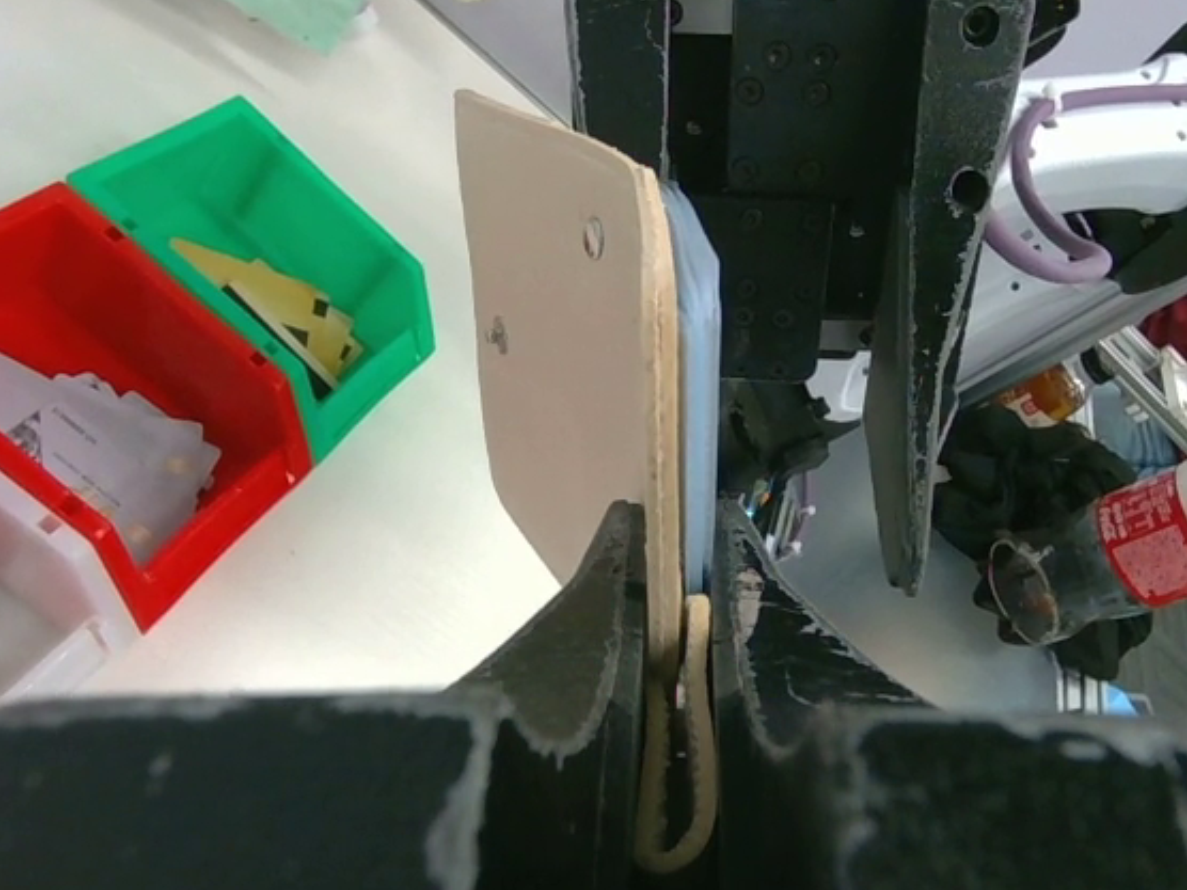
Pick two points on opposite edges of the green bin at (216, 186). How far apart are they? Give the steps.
Real size: about 18.1 cm
Edge pixels: (165, 132), (392, 390)
Size in pixels = sqrt((392 - 165)^2 + (390 - 132)^2) = 344 px
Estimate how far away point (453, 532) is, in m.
0.577
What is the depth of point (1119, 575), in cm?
79.9
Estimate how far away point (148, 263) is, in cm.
44.5
